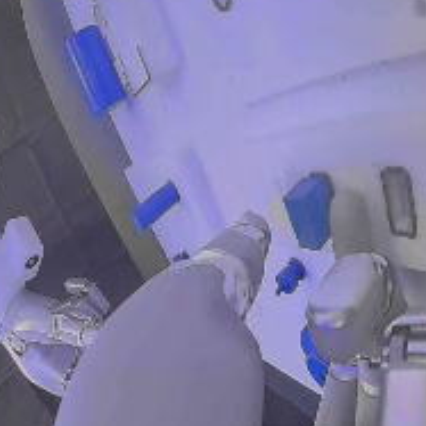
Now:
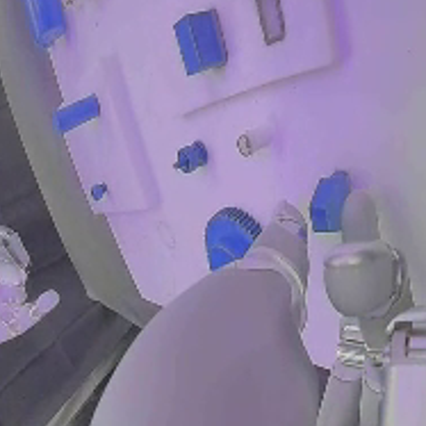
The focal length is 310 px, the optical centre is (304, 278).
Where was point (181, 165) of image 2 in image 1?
[281, 291]
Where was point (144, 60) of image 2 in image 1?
[231, 170]
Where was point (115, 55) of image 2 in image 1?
[192, 149]
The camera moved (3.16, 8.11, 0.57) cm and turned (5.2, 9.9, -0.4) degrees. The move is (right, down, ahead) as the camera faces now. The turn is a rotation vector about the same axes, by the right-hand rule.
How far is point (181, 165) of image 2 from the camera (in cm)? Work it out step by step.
In image 1: (281, 291)
Lens distortion: too large to triangulate
Estimated depth ~ 18.3 cm
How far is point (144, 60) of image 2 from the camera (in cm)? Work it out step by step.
In image 1: (231, 170)
Lens distortion: too large to triangulate
Estimated depth ~ 17.7 cm
